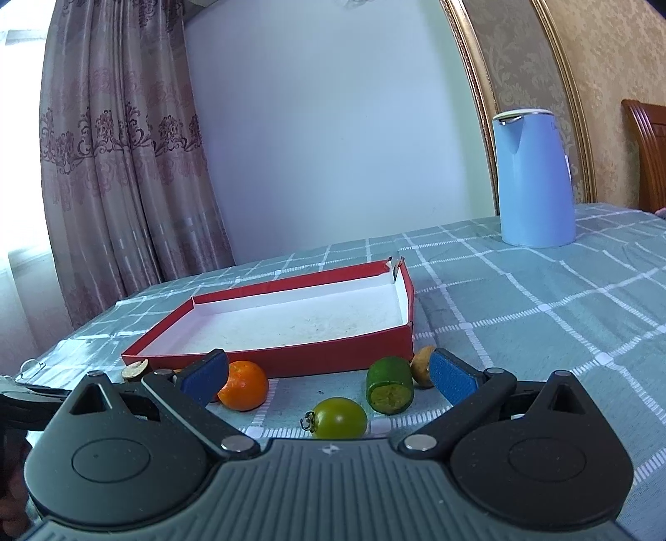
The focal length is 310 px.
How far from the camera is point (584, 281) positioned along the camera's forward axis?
0.277 metres

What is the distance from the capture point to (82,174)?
0.804 meters

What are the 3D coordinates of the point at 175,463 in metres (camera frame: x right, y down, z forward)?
(-0.030, 0.035, 0.046)

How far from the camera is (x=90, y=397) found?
2.62 inches

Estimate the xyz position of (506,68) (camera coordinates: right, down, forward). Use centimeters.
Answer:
(59.4, -70.5, 74.5)

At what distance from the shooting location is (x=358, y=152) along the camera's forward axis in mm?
1140

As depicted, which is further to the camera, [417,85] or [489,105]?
[417,85]

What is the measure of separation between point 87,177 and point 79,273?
338 millimetres

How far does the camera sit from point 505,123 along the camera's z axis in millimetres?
393

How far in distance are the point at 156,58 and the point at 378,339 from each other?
1.628 meters

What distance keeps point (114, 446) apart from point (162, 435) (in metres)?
0.012

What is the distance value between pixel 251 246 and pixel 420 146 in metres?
0.884

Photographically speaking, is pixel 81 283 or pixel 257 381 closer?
pixel 257 381

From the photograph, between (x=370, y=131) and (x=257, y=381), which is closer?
(x=257, y=381)

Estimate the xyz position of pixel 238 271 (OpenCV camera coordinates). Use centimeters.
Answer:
(-22.3, -1.7, 73.3)

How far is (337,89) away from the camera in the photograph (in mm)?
1075

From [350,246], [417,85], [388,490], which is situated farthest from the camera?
[417,85]

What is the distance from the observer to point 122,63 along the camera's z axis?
85.6cm

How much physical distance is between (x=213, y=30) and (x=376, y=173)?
1142 millimetres

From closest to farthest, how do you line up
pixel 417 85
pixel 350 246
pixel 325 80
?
pixel 350 246 < pixel 417 85 < pixel 325 80

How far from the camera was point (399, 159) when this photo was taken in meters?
1.095

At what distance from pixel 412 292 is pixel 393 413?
0.455ft

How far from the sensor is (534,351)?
206 mm
